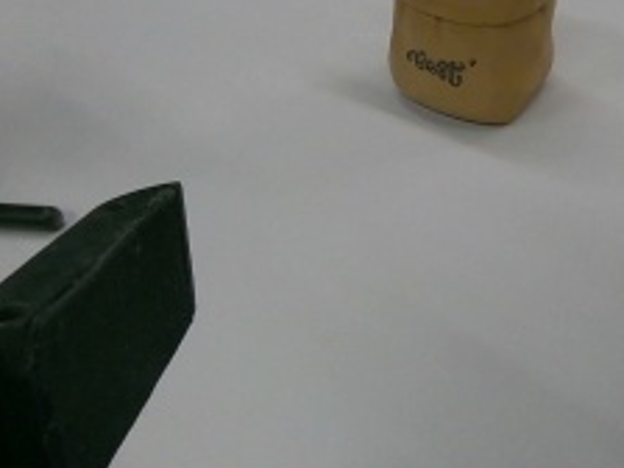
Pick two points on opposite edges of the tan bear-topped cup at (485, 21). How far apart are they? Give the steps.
Real span ≈ 7.3 cm
Edges: (395, 17), (550, 25)
Apparent span = √((550 − 395)² + (25 − 17)²) = 155 px
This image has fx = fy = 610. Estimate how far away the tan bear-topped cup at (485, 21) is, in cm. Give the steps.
Depth = focal length × real span ÷ apparent span = 610 × 7.3 ÷ 155 = 28.7 cm
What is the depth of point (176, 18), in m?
0.423
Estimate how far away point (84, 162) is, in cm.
31.5
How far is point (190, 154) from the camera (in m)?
0.310
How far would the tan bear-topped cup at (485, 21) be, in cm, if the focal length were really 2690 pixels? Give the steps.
Depth = focal length × real span ÷ apparent span = 2690 × 7.3 ÷ 155 = 126.7 cm
